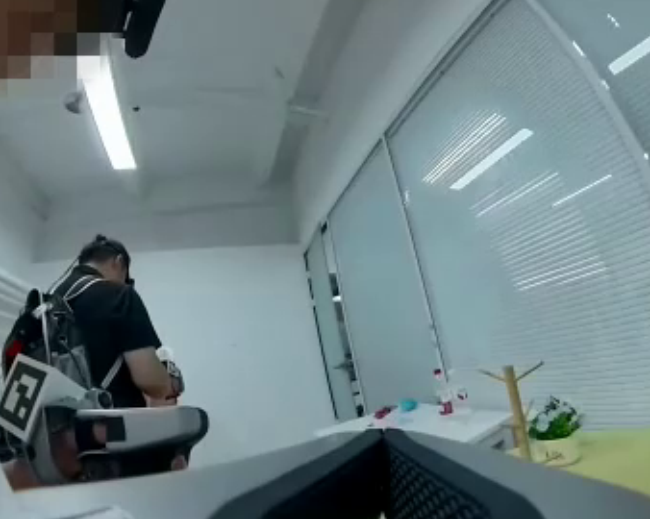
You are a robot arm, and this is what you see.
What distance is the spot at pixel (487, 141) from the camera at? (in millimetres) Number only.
1009
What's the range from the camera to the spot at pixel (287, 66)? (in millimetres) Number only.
2243
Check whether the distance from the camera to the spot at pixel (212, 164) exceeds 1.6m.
yep
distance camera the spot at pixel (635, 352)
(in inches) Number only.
19.6
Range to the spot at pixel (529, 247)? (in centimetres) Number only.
85.5
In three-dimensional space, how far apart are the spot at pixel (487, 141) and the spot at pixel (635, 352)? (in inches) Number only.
36.7
